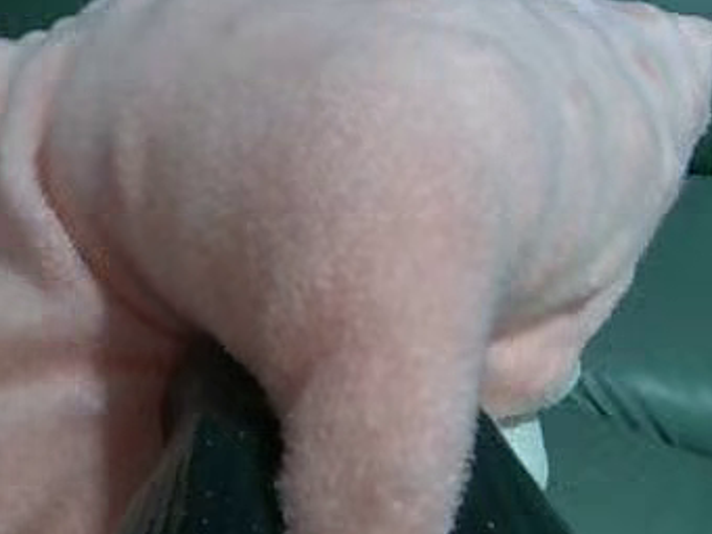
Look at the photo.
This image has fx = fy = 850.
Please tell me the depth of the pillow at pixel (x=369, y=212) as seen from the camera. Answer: approx. 6.9cm
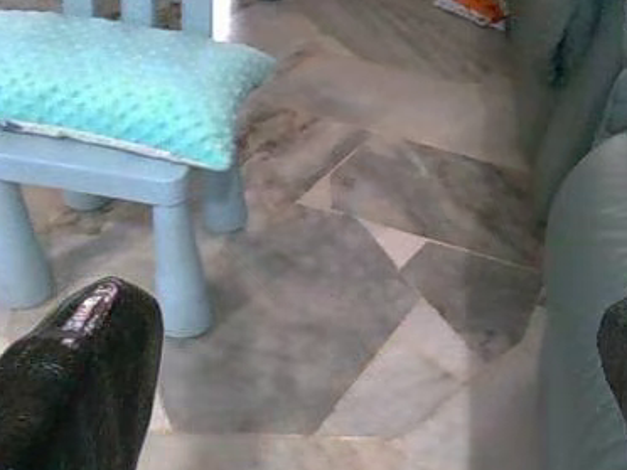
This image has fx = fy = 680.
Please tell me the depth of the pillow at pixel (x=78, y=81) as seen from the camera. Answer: approx. 83.5cm
